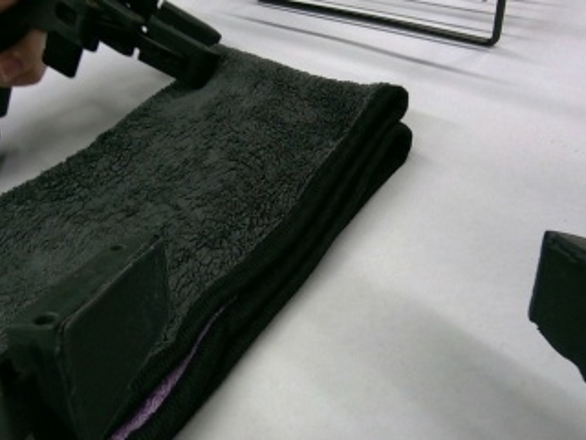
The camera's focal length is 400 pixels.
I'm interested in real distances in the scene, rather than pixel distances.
> Kindly provide the distance between pixel x=473, y=22 and pixel x=11, y=140. Reply in plain English.
The segment joining pixel x=473, y=22 and pixel x=11, y=140 has a length of 0.316 m.
> Looking at this photo, what's the depth of pixel x=484, y=37? Reply in plain English.
The depth of pixel x=484, y=37 is 0.217 m.
> Determine whether pixel x=381, y=94 is located at a distance greater than 0.08 m from the camera.
yes
> I'm trying to figure out how much farther back pixel x=473, y=22 is than pixel x=222, y=226. Any idea? Reply in plain English.
Pixel x=473, y=22 sits deeper in the scene than pixel x=222, y=226, by 0.073 m.
> Of pixel x=550, y=420 and pixel x=233, y=211, which is a longer way from the camera? Reply in plain English.
Given pixel x=550, y=420 and pixel x=233, y=211, the farther one from the lens is pixel x=233, y=211.
> If I'm looking through this camera, how far away is pixel x=11, y=140? Reply in plain English.
Relative to the camera, pixel x=11, y=140 sits at a depth of 0.287 m.
> How far is it from pixel x=381, y=94 over to pixel x=222, y=226? Reply in plain English.
The segment joining pixel x=381, y=94 and pixel x=222, y=226 has a length of 0.089 m.
